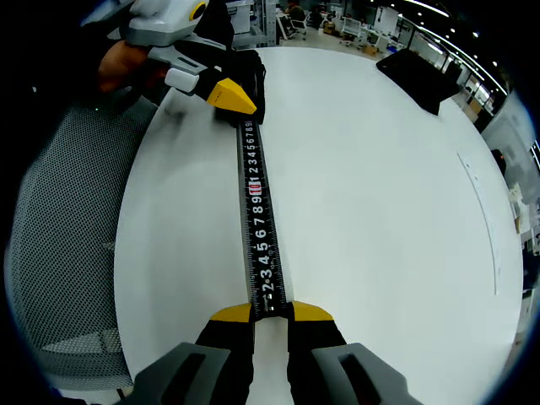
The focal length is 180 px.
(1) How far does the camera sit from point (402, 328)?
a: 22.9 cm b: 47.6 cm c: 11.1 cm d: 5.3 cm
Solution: c
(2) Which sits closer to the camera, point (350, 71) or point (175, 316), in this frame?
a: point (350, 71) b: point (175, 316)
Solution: b
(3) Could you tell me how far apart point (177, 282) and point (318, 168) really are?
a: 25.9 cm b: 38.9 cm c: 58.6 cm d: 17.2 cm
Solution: d
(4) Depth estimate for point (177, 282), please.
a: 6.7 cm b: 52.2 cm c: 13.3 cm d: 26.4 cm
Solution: c
